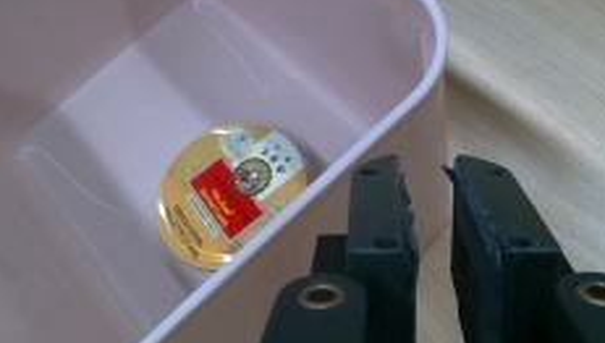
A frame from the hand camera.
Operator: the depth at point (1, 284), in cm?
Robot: About 22.9 cm.
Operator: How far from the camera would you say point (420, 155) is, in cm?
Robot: About 16.1 cm.
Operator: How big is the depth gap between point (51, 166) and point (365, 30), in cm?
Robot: About 12.0 cm.
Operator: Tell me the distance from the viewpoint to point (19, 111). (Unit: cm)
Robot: About 32.1 cm.
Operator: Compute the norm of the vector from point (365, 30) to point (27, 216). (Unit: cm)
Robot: About 19.7 cm.
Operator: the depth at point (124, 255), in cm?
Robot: About 28.4 cm.
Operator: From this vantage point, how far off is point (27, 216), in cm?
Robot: About 29.7 cm.
